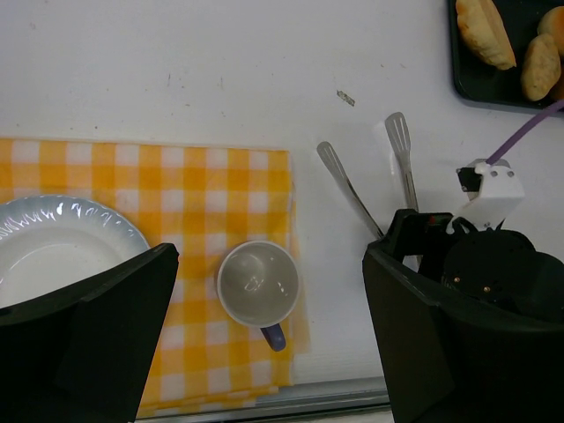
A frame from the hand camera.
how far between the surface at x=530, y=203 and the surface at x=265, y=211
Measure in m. 0.453 metres.
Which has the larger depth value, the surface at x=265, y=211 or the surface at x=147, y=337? The surface at x=265, y=211.
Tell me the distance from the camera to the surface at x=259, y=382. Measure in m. 0.403 metres.
